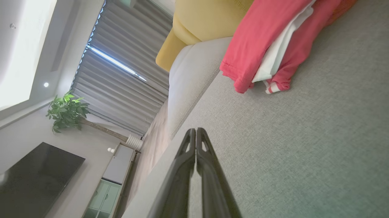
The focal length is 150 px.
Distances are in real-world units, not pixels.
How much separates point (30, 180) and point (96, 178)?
83.9 cm

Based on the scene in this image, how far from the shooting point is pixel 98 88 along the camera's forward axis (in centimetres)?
353.5

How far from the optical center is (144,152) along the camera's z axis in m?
2.947

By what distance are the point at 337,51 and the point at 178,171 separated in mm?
203

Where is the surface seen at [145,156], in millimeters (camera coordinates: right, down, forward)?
(-848, 611, 2594)

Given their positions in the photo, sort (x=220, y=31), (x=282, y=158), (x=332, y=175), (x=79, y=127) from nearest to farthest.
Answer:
1. (x=332, y=175)
2. (x=282, y=158)
3. (x=220, y=31)
4. (x=79, y=127)

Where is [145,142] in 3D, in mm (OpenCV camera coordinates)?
(-1116, 489, 3355)

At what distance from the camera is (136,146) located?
333.8cm

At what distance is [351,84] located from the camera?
5.04 inches

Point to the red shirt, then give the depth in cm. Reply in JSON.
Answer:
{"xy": [252, 39], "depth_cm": 21.8}

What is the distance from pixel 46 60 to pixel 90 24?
109.1cm

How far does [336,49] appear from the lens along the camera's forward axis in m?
0.153

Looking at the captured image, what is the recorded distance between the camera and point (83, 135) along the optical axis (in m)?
3.046

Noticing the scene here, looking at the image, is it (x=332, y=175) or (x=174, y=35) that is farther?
(x=174, y=35)

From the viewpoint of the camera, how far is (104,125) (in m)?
3.551

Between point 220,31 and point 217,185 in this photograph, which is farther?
point 220,31

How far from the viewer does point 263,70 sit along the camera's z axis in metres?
0.186

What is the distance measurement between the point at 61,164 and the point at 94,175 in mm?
504
